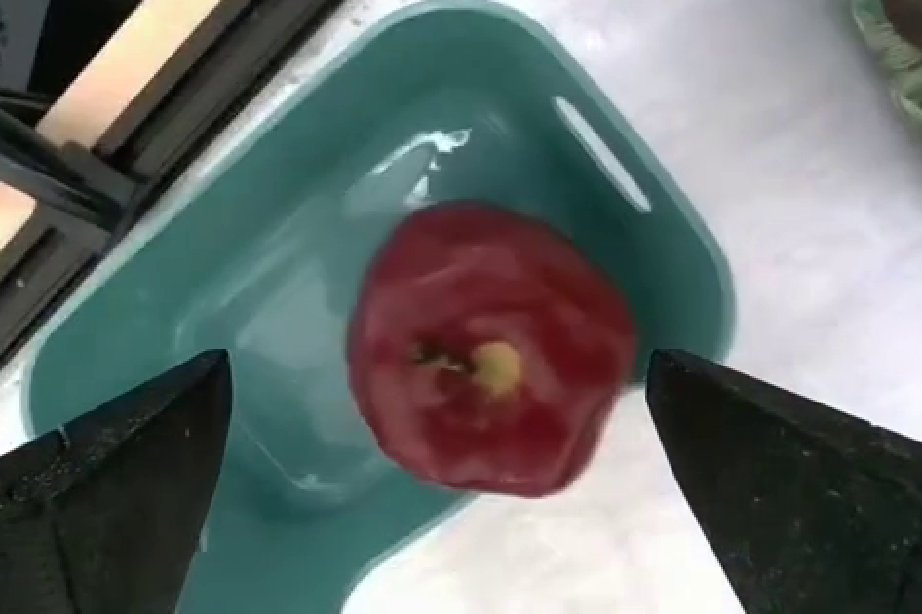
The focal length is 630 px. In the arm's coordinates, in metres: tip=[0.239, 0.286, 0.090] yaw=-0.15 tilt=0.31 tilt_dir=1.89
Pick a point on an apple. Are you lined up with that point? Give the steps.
Apple: pixel (492, 338)
Where the gripper would land: (443, 373)
Offset right in the picture ≈ 0.008 m
Offset up in the picture ≈ 0.006 m
Picture right, in the arm's axes = (cos(yaw), sin(yaw)) = (cos(-0.15), sin(-0.15)) = (0.989, -0.149)
Picture up, in the arm's axes = (-sin(yaw), cos(yaw)) = (0.149, 0.989)
Move = offset right × picture right + offset up × picture up = 0.008 × (0.989, -0.149) + 0.006 × (0.149, 0.989) = (0.009, 0.005) m
New position = tip + move = (0.239, 0.286) + (0.009, 0.005) = (0.248, 0.291) m
Length of the move = √(0.009² + 0.005²) = 0.010 m
Lined up (within 0.02 m)? 0.010 < 0.02, so yes
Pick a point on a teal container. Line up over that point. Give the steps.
Teal container: pixel (453, 110)
Where the gripper would land: (443, 373)
Offset right in the picture ≈ -0.002 m
Offset up in the picture ≈ 0.058 m
Picture right, in the arm's axes = (cos(yaw), sin(yaw)) = (cos(-0.15), sin(-0.15)) = (0.989, -0.149)
Picture up, in the arm's axes = (-sin(yaw), cos(yaw)) = (0.149, 0.989)
Move = offset right × picture right + offset up × picture up = -0.002 × (0.989, -0.149) + 0.058 × (0.149, 0.989) = (0.007, 0.058) m
New position = tip + move = (0.239, 0.286) + (0.007, 0.058) = (0.246, 0.344) m
Length of the move = √(0.007² + 0.058²) = 0.058 m
Lined up before the move (within 0.02 m)? 0.058 ≥ 0.02, so no
